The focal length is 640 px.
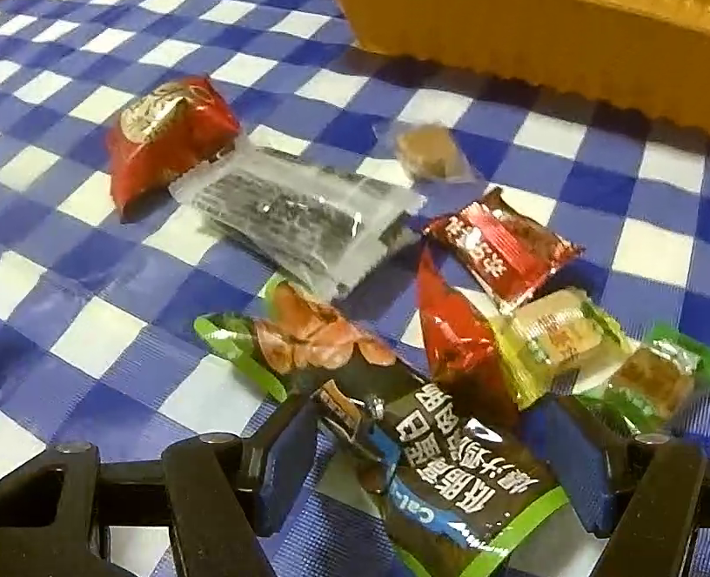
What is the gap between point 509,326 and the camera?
195 mm

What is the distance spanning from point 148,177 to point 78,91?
12.2 centimetres

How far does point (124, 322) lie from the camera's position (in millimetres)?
221

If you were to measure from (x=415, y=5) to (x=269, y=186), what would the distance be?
12.8 cm

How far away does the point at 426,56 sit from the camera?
0.320 m

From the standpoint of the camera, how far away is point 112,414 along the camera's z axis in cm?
19.5

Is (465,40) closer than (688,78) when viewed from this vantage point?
No

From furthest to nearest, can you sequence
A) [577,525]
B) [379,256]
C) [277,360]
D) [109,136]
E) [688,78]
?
1. [109,136]
2. [688,78]
3. [379,256]
4. [277,360]
5. [577,525]

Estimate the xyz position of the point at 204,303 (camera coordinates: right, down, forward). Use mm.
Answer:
(-53, 5, 224)

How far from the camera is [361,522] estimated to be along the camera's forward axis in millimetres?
166

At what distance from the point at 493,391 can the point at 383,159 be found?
133 mm

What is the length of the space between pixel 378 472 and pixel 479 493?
0.027m

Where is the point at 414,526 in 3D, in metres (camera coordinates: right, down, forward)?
(0.013, 0.057, 0.147)

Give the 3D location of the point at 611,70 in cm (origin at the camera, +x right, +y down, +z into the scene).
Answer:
(11.3, -9.7, 26.4)

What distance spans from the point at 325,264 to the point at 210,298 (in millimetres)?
47

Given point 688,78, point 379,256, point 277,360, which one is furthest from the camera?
point 688,78

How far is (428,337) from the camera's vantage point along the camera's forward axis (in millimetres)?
179

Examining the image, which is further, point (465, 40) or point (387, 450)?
point (465, 40)

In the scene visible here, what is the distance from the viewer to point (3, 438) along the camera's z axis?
0.190 m

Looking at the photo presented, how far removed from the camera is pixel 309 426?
119 mm

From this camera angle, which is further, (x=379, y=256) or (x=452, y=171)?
(x=452, y=171)

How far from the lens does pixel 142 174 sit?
0.834 ft
